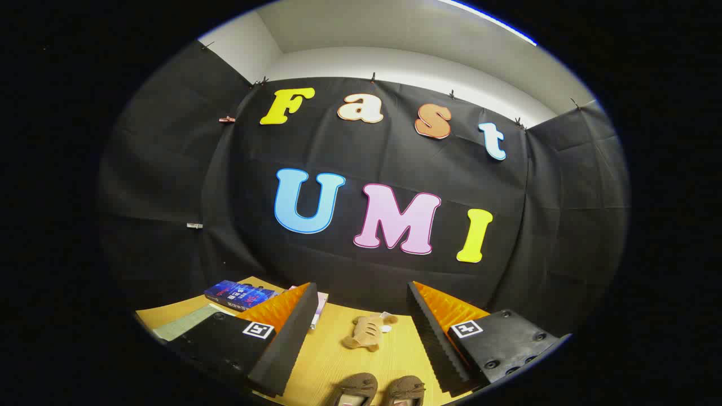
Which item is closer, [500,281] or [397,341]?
[397,341]

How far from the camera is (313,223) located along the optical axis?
2.722ft

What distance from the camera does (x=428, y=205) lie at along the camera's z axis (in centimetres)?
82.1

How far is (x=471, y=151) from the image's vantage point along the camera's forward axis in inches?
33.78

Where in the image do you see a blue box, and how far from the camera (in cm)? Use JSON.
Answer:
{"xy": [239, 294], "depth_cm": 49.9}

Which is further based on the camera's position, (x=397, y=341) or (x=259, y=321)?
(x=397, y=341)

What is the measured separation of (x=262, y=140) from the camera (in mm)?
910

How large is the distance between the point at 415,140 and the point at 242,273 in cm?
128.2

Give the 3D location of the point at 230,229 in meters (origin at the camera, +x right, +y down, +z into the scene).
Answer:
(-0.788, 0.126, 0.862)

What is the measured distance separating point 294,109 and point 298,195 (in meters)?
0.658

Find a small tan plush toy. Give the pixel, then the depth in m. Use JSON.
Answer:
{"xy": [366, 331], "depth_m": 0.466}

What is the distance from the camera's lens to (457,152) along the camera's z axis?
857 millimetres

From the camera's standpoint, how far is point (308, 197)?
0.846 m

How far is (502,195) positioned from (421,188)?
0.509 m

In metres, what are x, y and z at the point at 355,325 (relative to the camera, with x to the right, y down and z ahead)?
(-0.040, 0.503, 0.574)

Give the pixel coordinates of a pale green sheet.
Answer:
[183, 322]

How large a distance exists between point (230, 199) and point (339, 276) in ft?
2.613

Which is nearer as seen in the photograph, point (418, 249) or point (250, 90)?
point (418, 249)

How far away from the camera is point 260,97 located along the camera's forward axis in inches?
37.76

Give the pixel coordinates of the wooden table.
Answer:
(338,361)

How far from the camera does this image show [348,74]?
0.971 m
